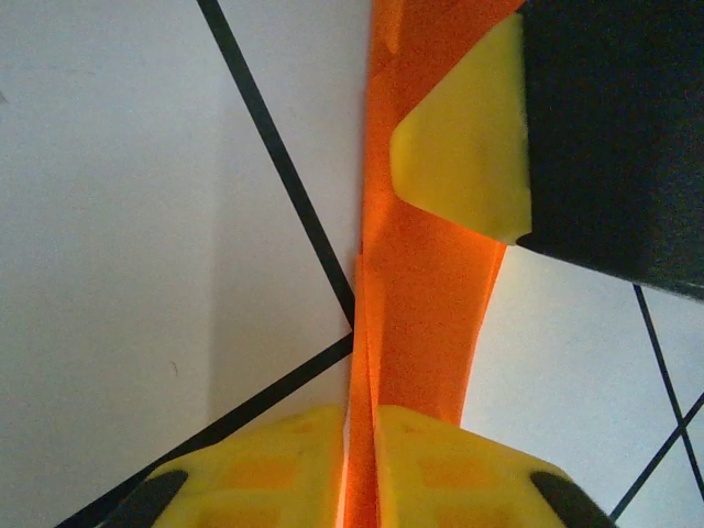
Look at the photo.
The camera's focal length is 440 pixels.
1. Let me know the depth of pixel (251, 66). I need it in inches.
roughly 3.4 in
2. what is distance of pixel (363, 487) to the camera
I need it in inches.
roughly 3.7 in
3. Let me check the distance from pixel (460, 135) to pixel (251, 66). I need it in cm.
roughly 4.5 cm
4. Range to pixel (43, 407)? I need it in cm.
roughly 7.0 cm
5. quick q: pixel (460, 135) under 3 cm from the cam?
no
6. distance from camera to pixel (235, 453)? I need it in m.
roughly 0.070 m
